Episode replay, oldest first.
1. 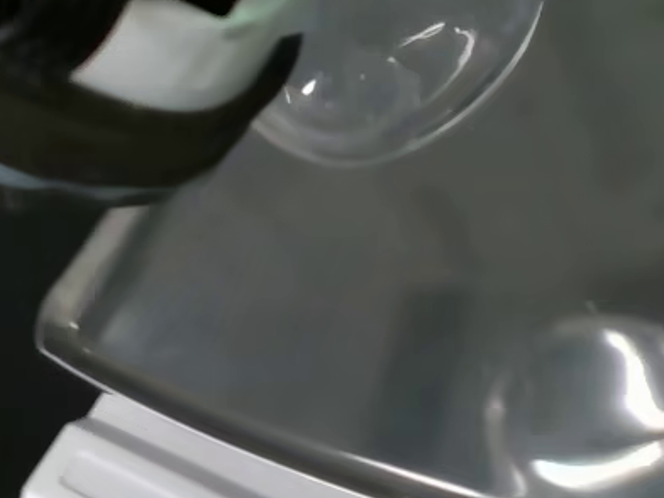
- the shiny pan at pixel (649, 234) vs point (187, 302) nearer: shiny pan at pixel (649, 234)
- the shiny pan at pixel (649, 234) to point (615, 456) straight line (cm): 4.4
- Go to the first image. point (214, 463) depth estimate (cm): 22.0
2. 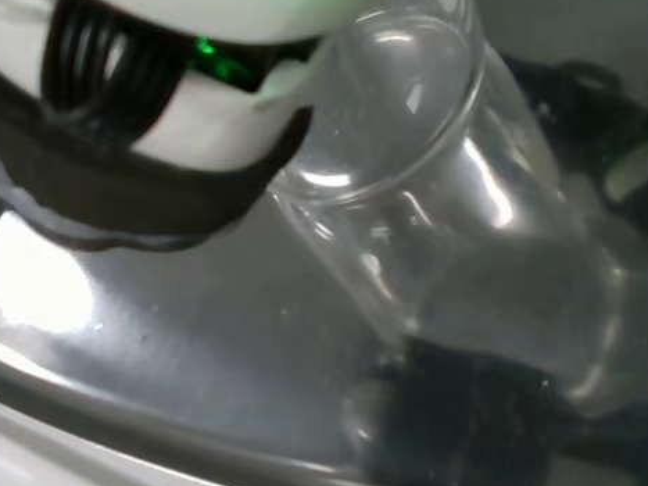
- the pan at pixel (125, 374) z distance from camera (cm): 15.1
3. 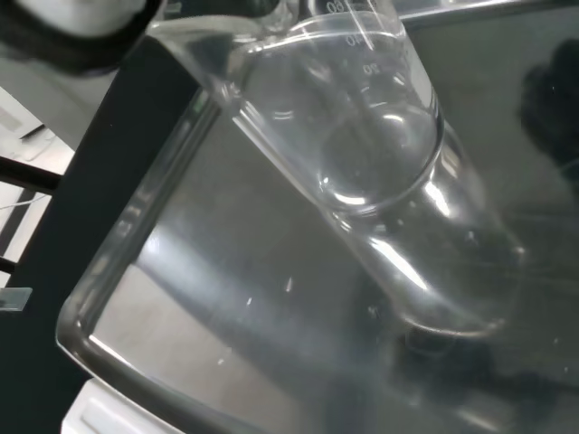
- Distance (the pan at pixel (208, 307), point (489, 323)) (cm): 8.9
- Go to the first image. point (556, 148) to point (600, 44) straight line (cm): 2.9
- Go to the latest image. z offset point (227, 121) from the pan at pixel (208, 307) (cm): 5.6
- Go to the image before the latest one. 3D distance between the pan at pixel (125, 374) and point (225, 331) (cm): 2.1
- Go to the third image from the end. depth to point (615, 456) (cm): 16.3
